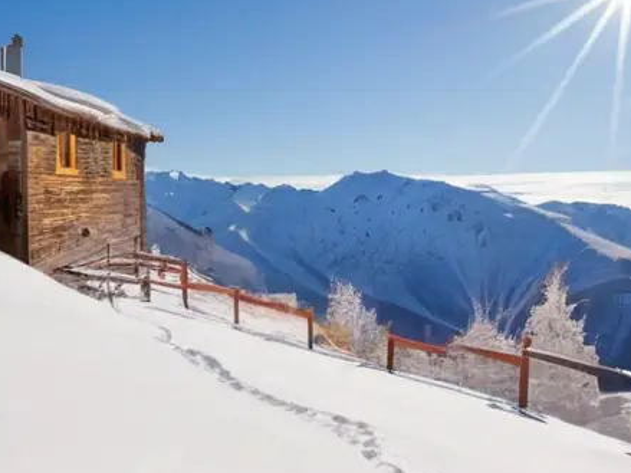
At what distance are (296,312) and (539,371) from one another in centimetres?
1705

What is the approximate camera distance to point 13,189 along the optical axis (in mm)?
14984

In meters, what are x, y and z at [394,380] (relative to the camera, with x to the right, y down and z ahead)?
(1.34, 2.44, 10.24)

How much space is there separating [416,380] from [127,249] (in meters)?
14.1

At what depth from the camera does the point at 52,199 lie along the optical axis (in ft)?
53.5

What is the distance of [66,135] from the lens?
17062mm

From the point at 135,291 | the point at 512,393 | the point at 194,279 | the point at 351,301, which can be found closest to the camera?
the point at 135,291

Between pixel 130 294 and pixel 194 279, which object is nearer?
pixel 130 294

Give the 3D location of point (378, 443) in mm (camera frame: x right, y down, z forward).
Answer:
(565, 1848, 5368)

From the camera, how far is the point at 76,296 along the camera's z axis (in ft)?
36.8

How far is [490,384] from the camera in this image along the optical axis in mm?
24407

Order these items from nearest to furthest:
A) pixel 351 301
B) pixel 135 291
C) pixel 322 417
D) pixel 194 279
pixel 322 417 → pixel 135 291 → pixel 194 279 → pixel 351 301

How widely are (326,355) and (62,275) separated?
27.9 feet

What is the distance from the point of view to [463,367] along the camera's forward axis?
86.2 feet

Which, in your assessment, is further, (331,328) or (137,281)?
(331,328)

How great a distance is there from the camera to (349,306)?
54853 mm

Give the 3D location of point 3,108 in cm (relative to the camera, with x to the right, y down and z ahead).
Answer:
(-763, -311, 1499)

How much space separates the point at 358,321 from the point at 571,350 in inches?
974

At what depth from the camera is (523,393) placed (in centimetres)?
945

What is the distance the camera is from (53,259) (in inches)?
645

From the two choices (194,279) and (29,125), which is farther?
(194,279)

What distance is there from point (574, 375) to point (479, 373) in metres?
4.11

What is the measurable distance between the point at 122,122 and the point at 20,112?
5.32m
